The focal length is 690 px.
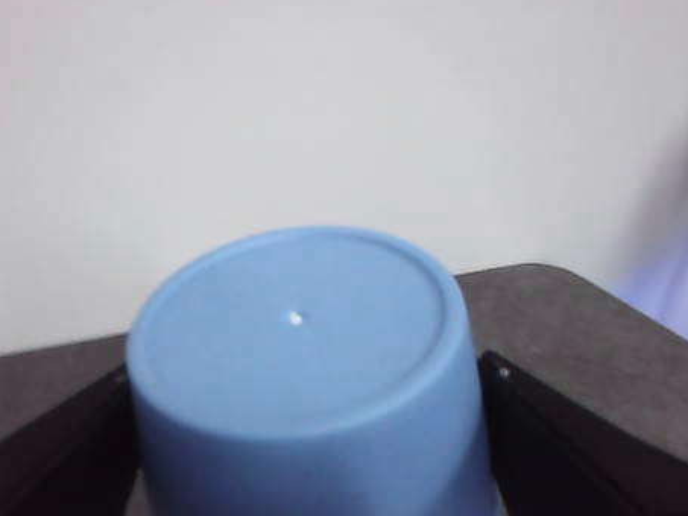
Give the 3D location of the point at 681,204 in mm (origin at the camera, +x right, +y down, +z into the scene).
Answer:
(509, -82, 1070)

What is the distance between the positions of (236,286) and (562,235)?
35.97 inches

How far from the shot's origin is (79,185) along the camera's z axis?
617 mm

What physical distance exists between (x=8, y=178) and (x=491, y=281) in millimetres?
580

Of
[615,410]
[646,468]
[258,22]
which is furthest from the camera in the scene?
[615,410]

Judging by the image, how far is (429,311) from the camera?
107 millimetres

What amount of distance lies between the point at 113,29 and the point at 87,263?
0.220m

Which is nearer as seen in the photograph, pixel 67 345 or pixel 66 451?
pixel 66 451

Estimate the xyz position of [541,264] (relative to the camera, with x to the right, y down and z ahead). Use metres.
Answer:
(0.269, 0.009, 0.957)

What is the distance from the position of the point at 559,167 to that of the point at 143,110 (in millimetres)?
548

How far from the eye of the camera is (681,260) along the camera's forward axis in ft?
3.704

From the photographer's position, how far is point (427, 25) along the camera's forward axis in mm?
724

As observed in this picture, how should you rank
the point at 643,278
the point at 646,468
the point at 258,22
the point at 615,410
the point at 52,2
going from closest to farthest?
1. the point at 646,468
2. the point at 52,2
3. the point at 258,22
4. the point at 615,410
5. the point at 643,278

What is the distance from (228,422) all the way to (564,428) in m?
0.048

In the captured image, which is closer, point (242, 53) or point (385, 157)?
point (242, 53)

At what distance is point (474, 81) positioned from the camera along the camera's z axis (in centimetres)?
78.4

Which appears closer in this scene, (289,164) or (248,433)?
(248,433)

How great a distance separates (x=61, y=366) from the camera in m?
0.643

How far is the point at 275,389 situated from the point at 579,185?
91.3 cm

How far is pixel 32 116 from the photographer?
0.573m

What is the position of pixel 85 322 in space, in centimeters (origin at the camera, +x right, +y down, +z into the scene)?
(-25.6, 6.4, 67.7)

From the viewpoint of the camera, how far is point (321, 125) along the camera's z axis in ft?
2.339

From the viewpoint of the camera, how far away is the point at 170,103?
2.057ft
